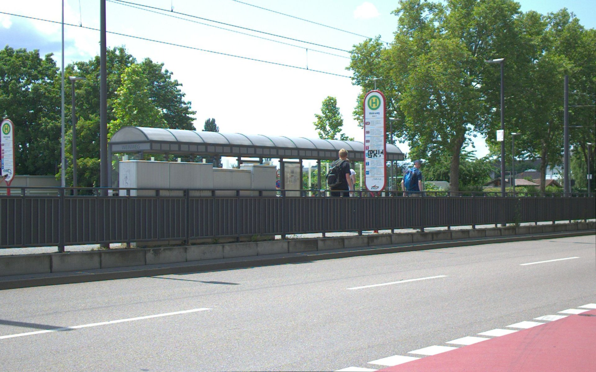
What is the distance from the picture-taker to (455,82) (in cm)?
7658

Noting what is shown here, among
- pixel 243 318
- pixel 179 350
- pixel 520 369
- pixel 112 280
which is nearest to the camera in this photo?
pixel 520 369

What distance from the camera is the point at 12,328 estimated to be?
10.4m

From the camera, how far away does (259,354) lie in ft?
30.1

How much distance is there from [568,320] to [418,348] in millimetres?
2726

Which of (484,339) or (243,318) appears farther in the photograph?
(243,318)

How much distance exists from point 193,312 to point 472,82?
66203mm

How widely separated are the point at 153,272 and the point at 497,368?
824 cm

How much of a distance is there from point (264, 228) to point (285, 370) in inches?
435

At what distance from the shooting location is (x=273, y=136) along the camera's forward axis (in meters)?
39.1

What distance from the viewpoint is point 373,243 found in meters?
22.4

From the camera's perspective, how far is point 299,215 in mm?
20533

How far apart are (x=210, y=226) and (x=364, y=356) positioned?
946 centimetres

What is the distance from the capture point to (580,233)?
31.3 metres

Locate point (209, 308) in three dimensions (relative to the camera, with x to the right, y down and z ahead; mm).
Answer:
(-999, 1455, 12319)

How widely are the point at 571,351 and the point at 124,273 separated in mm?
7885

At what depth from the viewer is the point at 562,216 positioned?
1255 inches

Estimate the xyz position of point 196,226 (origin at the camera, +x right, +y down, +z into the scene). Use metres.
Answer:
(-1.68, 0.74, 17.92)

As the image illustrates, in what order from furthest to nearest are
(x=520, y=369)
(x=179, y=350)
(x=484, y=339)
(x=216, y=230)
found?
1. (x=216, y=230)
2. (x=484, y=339)
3. (x=179, y=350)
4. (x=520, y=369)

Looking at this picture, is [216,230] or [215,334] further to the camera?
[216,230]

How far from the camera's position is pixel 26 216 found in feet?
49.1

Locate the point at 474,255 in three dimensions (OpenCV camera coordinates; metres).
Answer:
(3.67, 1.49, 21.86)

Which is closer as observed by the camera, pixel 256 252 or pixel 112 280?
pixel 112 280
